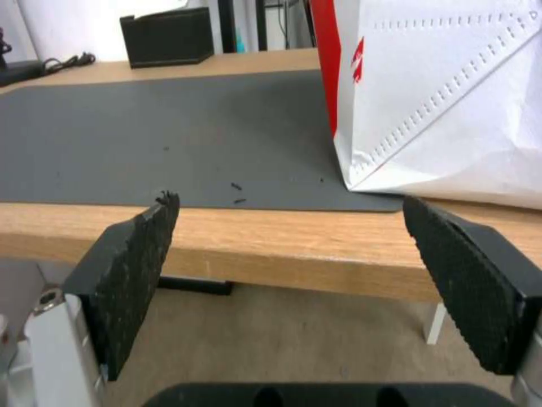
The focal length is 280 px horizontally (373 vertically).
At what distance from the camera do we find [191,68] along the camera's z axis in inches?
26.90

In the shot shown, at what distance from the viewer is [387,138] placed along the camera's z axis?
22.0 cm

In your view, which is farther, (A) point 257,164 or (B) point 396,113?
(A) point 257,164

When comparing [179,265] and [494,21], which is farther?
[179,265]

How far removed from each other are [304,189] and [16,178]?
351 mm

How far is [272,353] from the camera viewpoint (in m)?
1.053

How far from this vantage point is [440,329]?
1.038m

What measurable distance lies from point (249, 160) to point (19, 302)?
1342 millimetres

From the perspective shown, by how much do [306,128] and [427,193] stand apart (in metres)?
0.171

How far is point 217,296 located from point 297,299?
36.9 cm

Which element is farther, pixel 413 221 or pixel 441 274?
pixel 413 221

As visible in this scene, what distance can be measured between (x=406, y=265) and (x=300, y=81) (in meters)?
0.371

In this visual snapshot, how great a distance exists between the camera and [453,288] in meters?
0.097

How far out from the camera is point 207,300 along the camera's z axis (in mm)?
1250

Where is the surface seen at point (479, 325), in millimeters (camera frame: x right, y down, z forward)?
(64, 29, 85)

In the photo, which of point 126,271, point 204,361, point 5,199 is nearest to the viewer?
point 126,271

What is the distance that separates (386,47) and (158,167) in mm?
253

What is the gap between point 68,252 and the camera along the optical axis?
26.1 centimetres

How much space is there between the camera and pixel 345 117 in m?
0.238

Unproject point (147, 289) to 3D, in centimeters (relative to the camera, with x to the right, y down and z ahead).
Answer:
(-4.7, 2.5, 10.2)

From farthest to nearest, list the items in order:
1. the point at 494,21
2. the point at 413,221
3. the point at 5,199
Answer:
the point at 5,199, the point at 494,21, the point at 413,221

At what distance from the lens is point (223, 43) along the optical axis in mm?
954

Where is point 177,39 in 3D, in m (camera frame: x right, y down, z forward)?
(-0.246, -0.312, 0.694)
